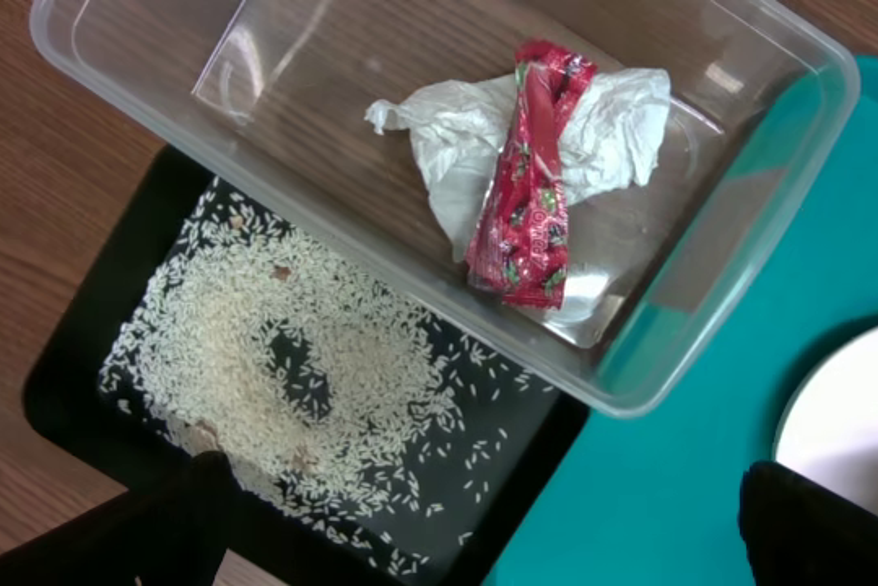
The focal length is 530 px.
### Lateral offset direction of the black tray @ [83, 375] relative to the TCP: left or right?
left

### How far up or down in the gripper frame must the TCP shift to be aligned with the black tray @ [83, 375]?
down by 11 centimeters

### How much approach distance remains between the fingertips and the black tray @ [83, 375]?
19 centimeters

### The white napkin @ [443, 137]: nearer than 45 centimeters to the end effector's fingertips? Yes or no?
yes

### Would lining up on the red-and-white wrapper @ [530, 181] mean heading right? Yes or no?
yes

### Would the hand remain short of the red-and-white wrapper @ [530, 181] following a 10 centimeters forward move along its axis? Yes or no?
yes

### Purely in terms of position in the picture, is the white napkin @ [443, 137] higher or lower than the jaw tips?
higher

